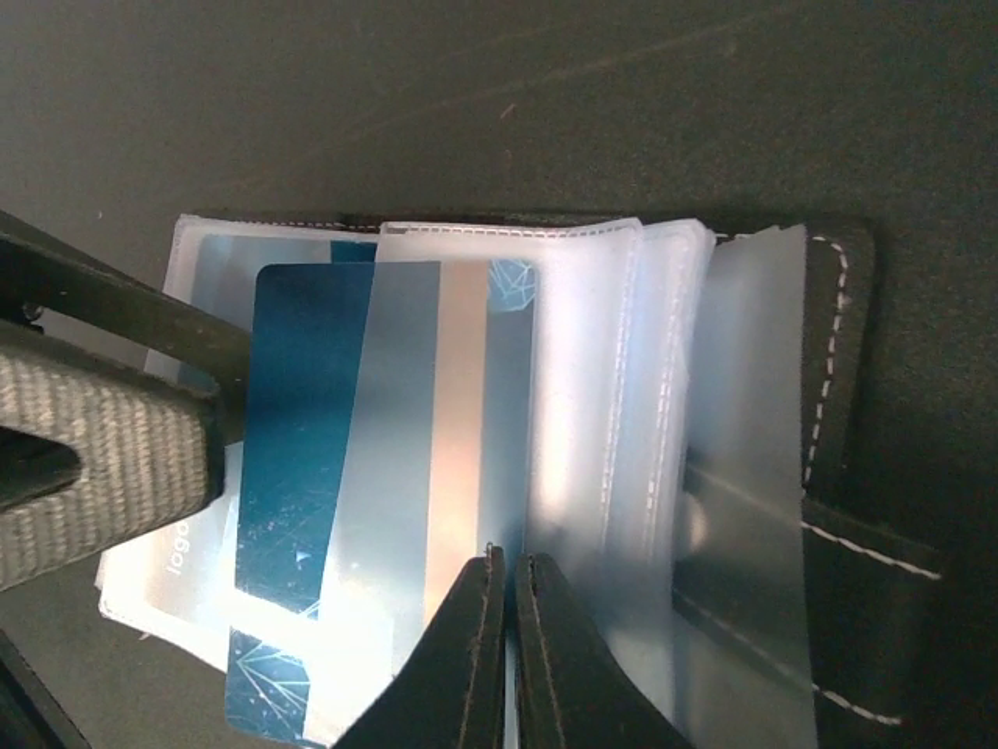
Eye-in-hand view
Depth aside, aligning with the blue credit card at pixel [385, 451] needs a move of 2.1 centimeters left and 1.4 centimeters up.
The axial distance from the jaws to the blue credit card is 1.7 centimeters.
